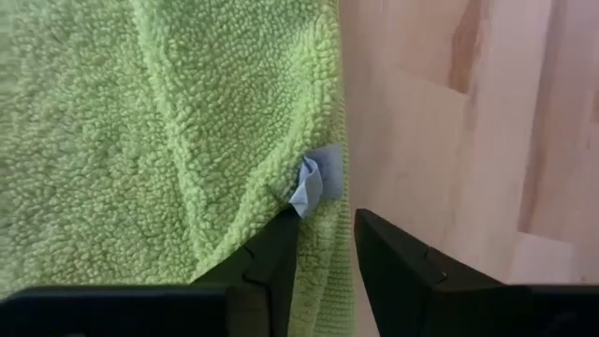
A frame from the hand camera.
### From fingertips to the small blue-white label at (308, 184), what's the distance? Round it.
2 cm

